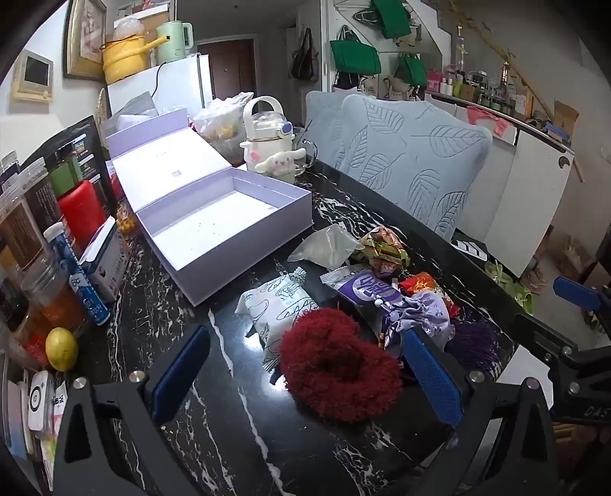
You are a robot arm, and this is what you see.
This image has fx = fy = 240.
Give me the depth of pixel (141, 98). Answer in millimetres.
440

What depth would a depth sensor at the camera report for pixel (315, 76)? Answer in millimetres.
1694

How far away from the viewer does pixel (421, 321) sit? Answer in millimetres.
155

Estimate depth: pixel (145, 258). Answer in millimetres.
328

How far off is pixel (145, 258) from pixel (141, 98)? Answer in millimetres.
526

